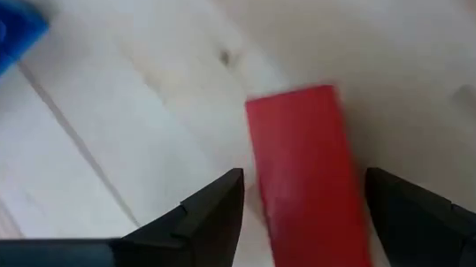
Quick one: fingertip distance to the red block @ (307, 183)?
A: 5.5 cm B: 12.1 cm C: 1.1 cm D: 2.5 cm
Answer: D
